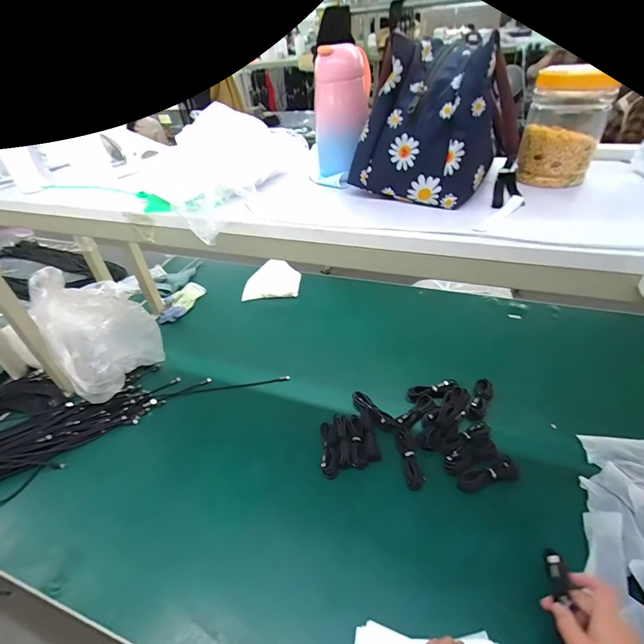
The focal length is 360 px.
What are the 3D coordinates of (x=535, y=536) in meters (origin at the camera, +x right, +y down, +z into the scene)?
(0.351, 0.353, 0.590)

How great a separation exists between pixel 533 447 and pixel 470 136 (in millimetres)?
590

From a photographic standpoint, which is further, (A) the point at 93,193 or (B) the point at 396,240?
(A) the point at 93,193

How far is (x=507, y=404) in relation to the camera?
2.521 ft

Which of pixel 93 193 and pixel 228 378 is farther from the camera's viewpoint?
pixel 228 378

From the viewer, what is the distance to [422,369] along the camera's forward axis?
902mm

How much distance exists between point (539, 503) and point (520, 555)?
9.3cm

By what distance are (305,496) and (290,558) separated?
4.12 inches

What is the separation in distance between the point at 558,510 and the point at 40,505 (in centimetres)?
94.1

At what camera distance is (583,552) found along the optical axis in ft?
1.857

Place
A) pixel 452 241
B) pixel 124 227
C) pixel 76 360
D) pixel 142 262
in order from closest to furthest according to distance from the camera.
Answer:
1. pixel 452 241
2. pixel 124 227
3. pixel 76 360
4. pixel 142 262

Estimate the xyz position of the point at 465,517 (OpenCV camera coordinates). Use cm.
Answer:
(24.9, 33.9, 62.2)

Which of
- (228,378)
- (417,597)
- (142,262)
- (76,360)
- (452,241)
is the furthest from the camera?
(142,262)

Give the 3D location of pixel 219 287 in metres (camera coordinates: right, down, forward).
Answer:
(-0.350, -0.118, 1.220)

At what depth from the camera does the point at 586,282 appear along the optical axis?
0.355 metres

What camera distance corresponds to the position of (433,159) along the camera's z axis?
1.306ft

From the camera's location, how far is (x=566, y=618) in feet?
1.420

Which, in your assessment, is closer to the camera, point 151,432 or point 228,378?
point 151,432

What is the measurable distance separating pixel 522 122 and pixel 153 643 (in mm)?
859

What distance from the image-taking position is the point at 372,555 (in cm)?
60.2

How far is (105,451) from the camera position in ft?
2.512

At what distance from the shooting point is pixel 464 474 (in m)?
0.658

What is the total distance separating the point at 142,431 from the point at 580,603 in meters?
0.814
